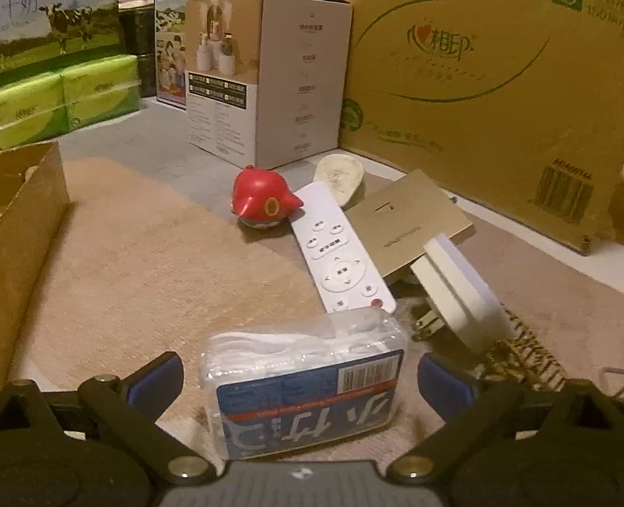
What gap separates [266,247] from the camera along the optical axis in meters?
0.28

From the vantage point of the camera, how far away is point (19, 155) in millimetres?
264

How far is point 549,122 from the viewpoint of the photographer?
0.29 meters

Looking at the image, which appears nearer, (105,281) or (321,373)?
(321,373)

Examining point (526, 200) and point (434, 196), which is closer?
point (434, 196)

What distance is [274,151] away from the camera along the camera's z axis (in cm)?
38.4

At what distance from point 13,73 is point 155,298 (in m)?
0.48

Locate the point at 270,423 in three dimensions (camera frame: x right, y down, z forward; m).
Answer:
(-0.015, 0.064, 0.134)

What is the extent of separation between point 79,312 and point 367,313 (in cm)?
17.7

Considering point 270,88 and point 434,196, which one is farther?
point 270,88

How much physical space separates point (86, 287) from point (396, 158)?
336mm

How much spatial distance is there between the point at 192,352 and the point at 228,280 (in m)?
0.06

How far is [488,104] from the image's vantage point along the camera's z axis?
0.32m

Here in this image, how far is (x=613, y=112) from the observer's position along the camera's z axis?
24.3cm

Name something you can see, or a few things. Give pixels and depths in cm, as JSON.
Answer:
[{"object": "packet", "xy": [307, 395], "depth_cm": 13.3}]

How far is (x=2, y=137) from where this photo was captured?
383mm

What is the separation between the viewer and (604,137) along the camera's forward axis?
0.26m

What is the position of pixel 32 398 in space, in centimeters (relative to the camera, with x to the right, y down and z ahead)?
(-6.7, 3.5, 7.0)
